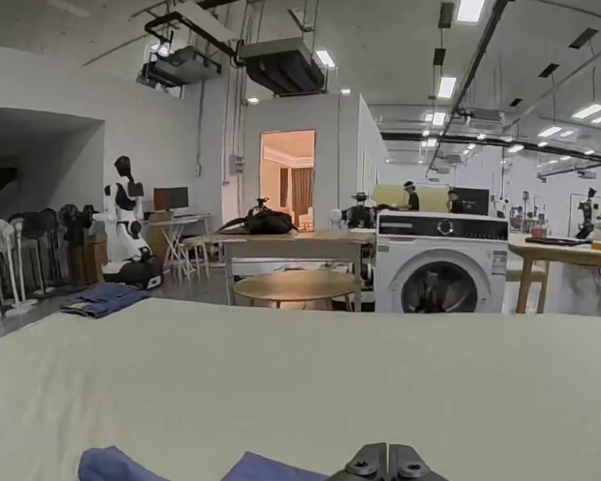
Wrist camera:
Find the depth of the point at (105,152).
~459.2 cm
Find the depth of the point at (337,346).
~70.8 cm
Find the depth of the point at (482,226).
~128.8 cm
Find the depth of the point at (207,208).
~632.6 cm
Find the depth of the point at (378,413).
~43.9 cm
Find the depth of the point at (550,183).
~620.4 cm
